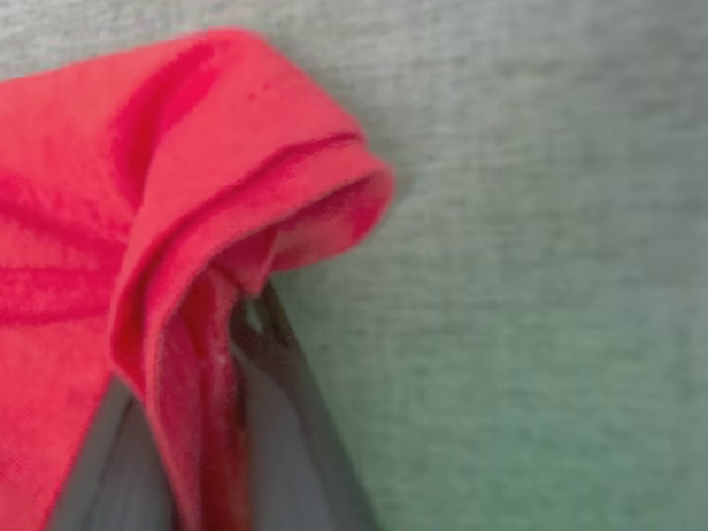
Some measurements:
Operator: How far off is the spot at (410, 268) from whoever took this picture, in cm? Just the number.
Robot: 9.6
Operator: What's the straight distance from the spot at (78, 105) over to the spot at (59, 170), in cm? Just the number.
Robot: 1.3
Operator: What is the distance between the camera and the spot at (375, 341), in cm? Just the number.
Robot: 9.9
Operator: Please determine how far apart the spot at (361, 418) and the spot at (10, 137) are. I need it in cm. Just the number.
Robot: 8.1
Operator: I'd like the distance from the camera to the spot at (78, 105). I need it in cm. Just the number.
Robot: 8.7
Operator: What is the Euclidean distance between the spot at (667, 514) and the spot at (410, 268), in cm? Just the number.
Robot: 5.4
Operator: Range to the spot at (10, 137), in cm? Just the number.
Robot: 9.0
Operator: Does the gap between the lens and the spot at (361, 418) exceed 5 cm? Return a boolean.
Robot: true
